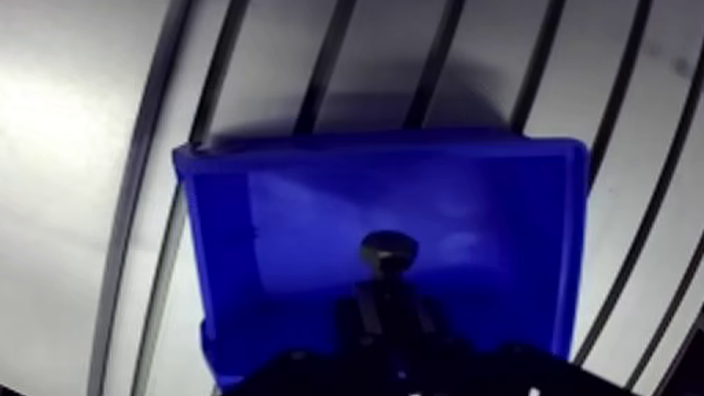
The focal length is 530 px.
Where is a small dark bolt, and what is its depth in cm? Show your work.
Position in the image: (389, 246)
Opposite edges: (362, 254), (417, 254)
Size in the image = 417 - 362 = 55 px
True size ≈ 1.8 cm
Depth = focal length × true size / size in the image = 530 × 1.8 / 55 = 17.3 cm
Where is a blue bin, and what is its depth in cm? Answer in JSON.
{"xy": [479, 191], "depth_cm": 25.6}
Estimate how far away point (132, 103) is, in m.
0.245
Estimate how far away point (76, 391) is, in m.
0.304
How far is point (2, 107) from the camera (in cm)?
25.0
